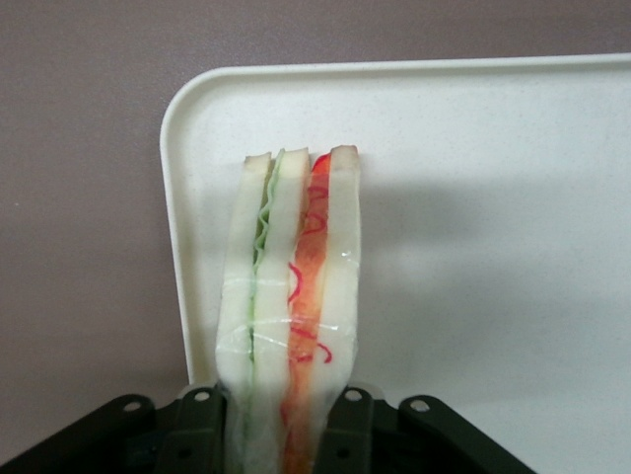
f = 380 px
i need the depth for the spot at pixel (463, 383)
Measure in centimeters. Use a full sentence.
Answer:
The spot at pixel (463, 383) is at a depth of 21.0 cm.
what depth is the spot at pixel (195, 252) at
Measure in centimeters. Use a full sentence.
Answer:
The depth of the spot at pixel (195, 252) is 19.6 cm.
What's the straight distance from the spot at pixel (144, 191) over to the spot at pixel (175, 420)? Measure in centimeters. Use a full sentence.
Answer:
The distance separating the spot at pixel (144, 191) and the spot at pixel (175, 420) is roughly 12.6 cm.
